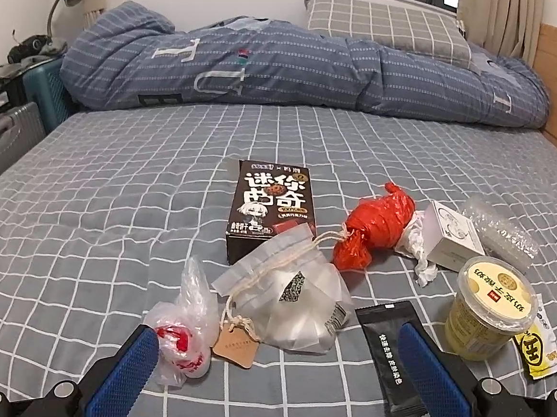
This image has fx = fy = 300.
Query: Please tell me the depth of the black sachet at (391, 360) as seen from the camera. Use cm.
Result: about 22.7 cm
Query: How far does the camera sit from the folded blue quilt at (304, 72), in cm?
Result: about 70.6 cm
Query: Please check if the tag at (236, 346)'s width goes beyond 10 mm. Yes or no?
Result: yes
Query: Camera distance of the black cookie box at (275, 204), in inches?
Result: about 12.7 in
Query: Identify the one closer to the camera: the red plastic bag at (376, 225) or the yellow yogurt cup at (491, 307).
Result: the yellow yogurt cup
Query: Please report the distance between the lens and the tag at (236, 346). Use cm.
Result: about 23.5 cm
